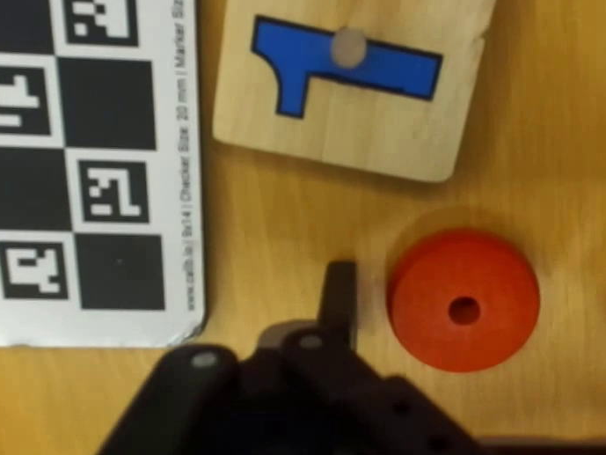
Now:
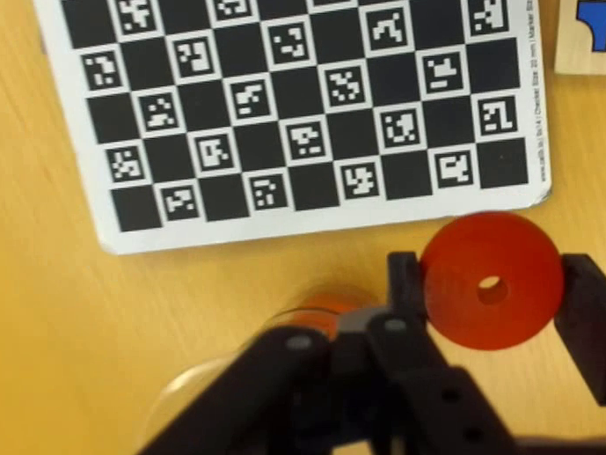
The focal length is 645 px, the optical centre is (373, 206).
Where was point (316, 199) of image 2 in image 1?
out of view
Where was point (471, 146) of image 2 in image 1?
[66, 237]
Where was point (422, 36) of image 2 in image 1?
out of view
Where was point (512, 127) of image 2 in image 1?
[140, 215]
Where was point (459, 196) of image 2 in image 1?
[44, 316]
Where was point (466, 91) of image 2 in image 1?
[57, 141]
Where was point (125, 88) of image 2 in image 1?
out of view
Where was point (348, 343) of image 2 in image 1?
on the gripper
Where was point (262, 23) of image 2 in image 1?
out of view
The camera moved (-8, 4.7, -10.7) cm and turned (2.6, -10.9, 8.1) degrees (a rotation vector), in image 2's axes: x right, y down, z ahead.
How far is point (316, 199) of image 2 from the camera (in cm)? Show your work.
Match in image 1: out of view, so can't triangulate
Estimated depth ≈ 27.7 cm
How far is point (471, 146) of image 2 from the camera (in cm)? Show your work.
Match in image 1: (66, 237)
Lens distortion: small
Corrected for the turn = (66, 237) rotated by (-2.6, 10.9, -8.1) degrees = (213, 295)
Parallax in x = 213 - 471 = -258 px
Pixels from centre = 213 - 373 = -160 px
Depth = (focal length * move right - pixels from centre * move ahead) / parallax = (645 * (-8) - (-160) * (-10.7)) / (-258) = (-5160 - 1712) / (-258) = -6872 / (-258) = 26.6 cm
